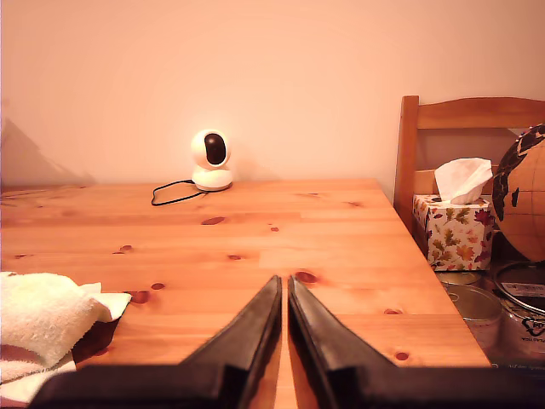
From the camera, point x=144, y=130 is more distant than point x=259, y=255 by 25.0 cm.
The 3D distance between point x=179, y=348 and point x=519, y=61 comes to 75.3 cm.
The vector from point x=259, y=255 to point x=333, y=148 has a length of 34.9 cm.
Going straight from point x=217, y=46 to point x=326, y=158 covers 29.5 cm.
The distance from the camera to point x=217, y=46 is 70.5 cm.
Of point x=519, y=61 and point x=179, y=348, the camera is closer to point x=179, y=348.
